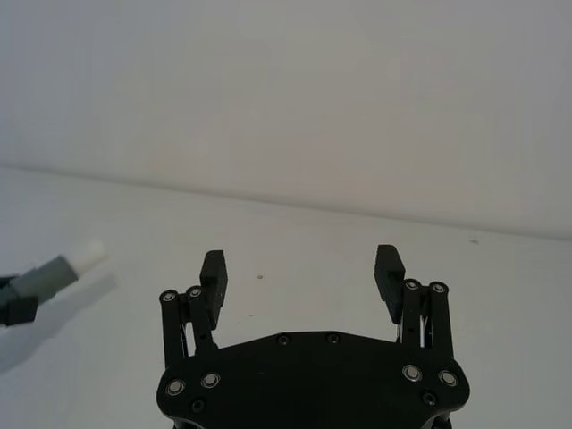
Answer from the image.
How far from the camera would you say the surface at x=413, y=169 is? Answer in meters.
~0.420 meters
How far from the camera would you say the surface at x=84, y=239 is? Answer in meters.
~0.384 meters
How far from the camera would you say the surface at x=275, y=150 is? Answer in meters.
~0.449 meters
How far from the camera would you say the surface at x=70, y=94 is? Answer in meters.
~0.474 meters
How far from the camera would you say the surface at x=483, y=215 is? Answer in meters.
~0.430 meters
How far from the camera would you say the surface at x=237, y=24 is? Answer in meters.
~0.381 meters
